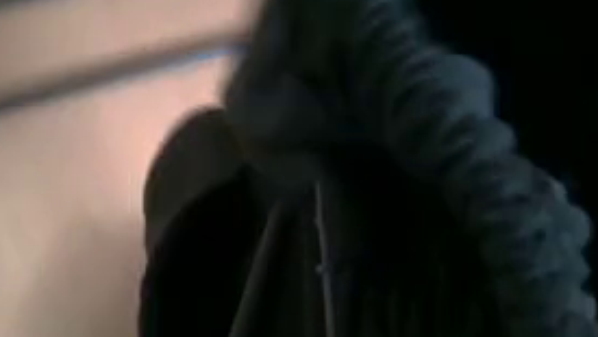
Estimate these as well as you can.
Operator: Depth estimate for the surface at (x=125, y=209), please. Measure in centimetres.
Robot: Close to 119.4 centimetres.
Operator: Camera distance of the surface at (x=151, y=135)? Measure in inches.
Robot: I'd say 47.6 inches.
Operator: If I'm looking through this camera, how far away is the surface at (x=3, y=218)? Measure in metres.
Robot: Its depth is about 1.157 metres.
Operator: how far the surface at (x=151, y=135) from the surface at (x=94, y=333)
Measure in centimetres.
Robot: Estimated: 34.8 centimetres.
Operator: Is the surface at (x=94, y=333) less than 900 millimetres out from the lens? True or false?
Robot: false
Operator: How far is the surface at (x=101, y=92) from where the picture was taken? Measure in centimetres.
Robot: Roughly 120.1 centimetres from the viewpoint.
